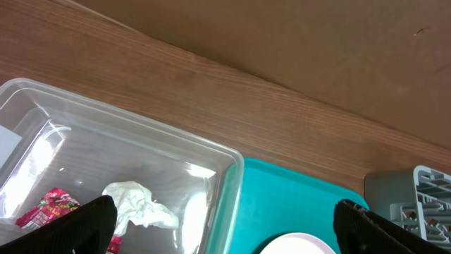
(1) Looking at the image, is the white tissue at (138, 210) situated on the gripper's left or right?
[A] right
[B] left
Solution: B
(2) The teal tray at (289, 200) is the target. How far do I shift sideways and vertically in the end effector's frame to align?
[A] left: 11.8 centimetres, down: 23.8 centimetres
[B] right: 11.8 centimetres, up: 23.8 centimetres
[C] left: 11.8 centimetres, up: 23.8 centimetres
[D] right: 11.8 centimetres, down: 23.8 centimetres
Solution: D
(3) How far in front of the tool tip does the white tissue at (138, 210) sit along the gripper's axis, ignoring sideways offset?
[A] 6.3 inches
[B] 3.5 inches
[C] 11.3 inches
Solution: A
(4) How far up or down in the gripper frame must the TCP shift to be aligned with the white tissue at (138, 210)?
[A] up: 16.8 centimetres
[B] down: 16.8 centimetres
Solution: B
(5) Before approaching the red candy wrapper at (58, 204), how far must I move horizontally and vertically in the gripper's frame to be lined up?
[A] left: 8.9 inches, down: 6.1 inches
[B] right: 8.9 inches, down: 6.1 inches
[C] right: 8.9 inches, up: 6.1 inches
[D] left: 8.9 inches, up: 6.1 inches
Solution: A
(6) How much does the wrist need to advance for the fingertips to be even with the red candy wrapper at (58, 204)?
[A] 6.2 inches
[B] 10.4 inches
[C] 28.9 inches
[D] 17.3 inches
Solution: A
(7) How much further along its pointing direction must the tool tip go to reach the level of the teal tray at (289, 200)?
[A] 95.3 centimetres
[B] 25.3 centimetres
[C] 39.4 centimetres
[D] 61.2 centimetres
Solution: B
